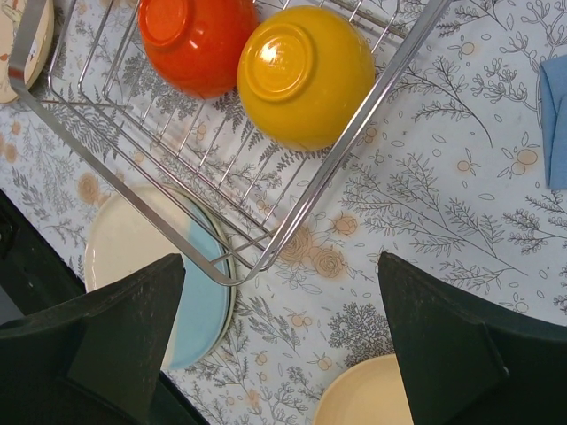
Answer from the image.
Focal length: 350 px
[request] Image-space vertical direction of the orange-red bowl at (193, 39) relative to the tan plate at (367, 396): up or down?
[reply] up
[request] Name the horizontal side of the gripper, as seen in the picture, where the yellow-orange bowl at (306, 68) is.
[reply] right
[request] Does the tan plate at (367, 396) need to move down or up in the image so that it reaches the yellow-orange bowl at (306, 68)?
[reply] up
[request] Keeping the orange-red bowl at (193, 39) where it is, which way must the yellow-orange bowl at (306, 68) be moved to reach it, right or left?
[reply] left
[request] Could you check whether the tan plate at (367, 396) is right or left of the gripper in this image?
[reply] right
